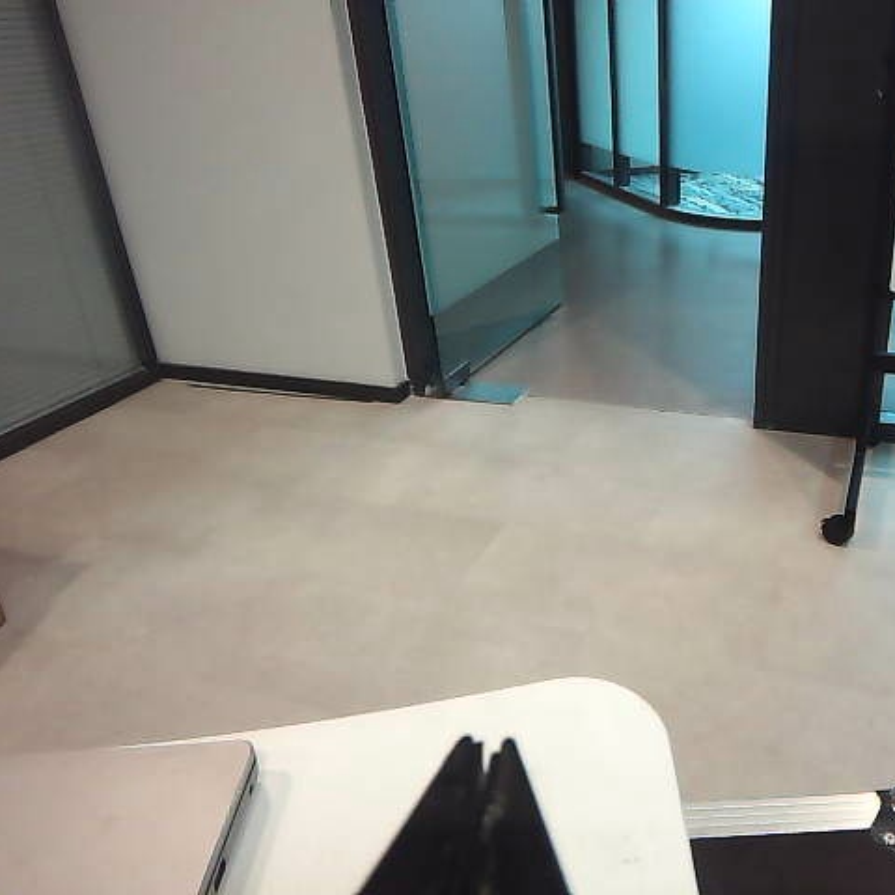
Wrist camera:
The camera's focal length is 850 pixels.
Which way is the silver laptop seen at (138,821) from the gripper, left or right? -> left
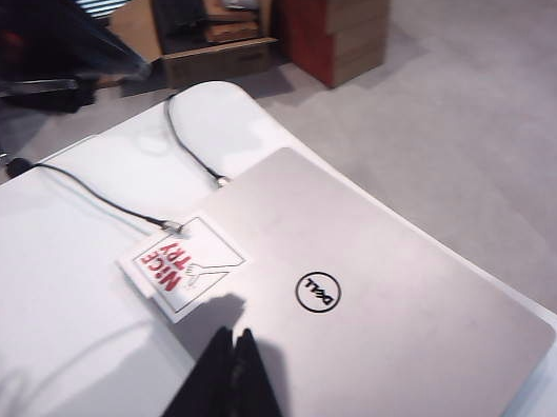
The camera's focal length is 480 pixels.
Which way is the silver laptop seen at (371,322) from the gripper, left or right? -> right
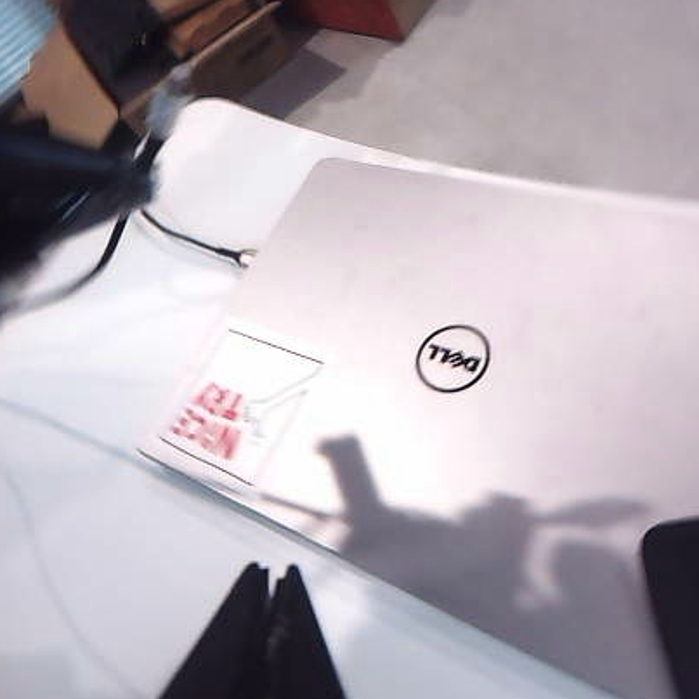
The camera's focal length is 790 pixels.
Which way is the laptop seen at (465,380) from the gripper, left or right? -> right
